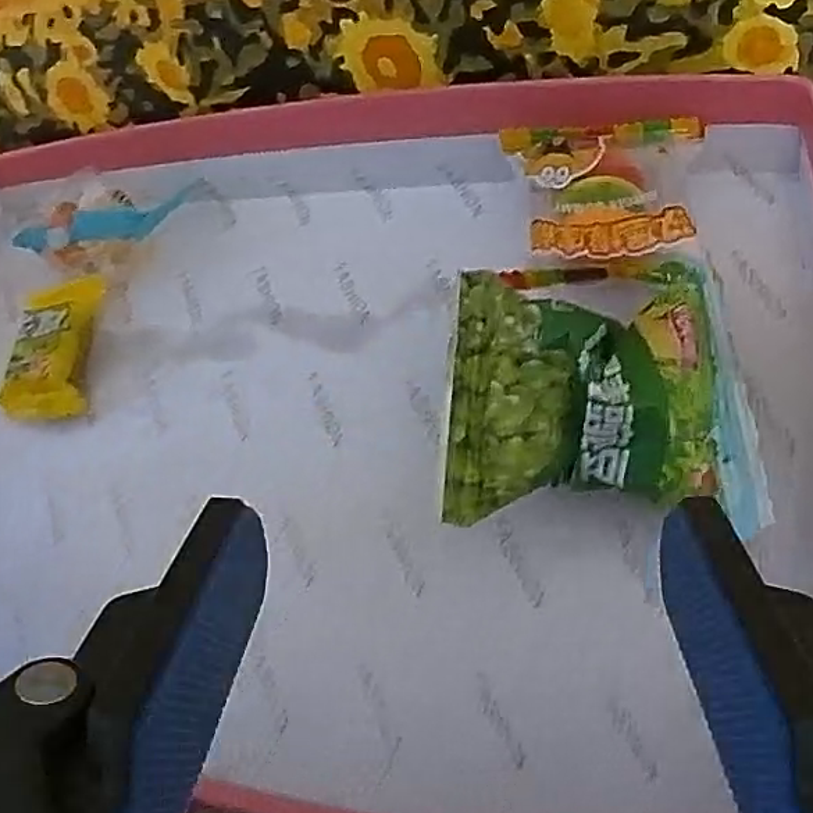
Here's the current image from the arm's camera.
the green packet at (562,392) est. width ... 5 cm.
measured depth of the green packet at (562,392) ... 17 cm.
